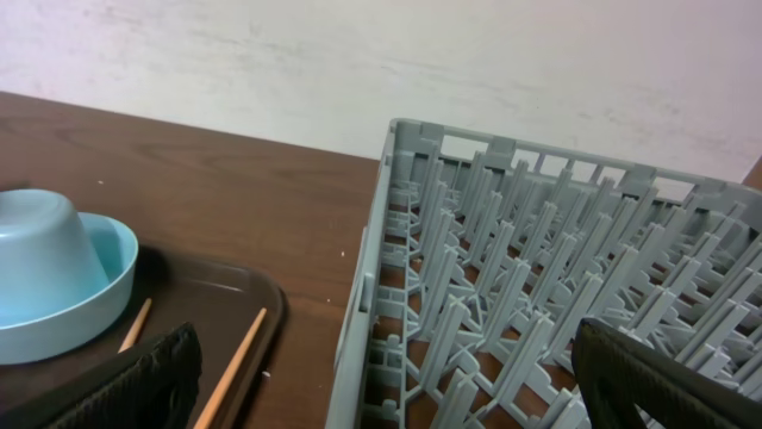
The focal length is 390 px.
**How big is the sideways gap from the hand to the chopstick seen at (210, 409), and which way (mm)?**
left: 102

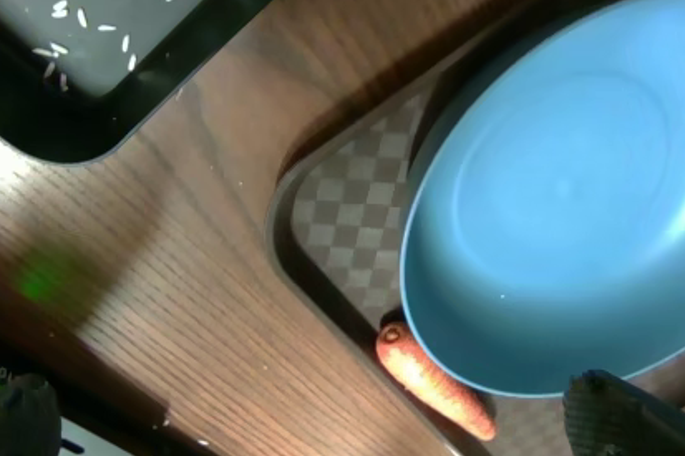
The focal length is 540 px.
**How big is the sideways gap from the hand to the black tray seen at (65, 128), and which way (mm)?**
left: 88

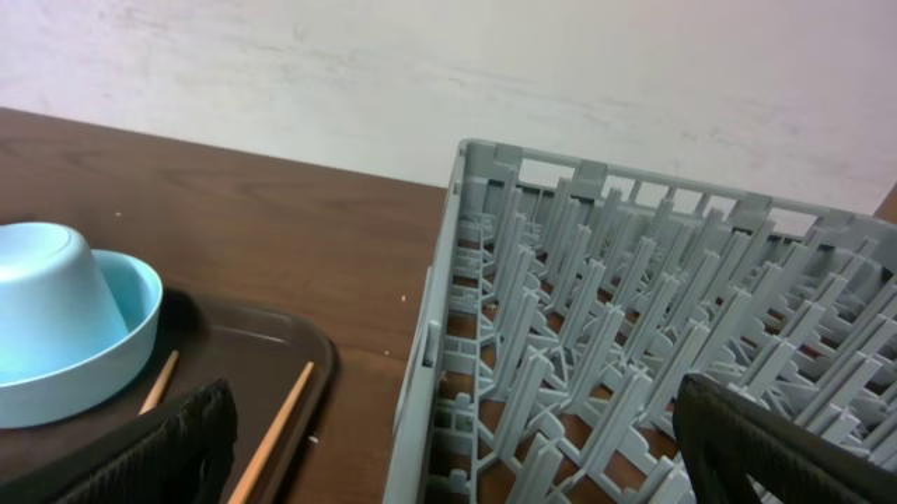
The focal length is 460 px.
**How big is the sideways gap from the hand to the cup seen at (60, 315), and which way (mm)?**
left: 200

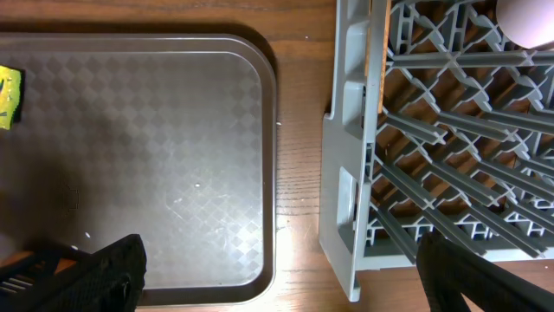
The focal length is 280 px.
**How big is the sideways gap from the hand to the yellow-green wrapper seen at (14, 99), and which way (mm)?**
left: 243

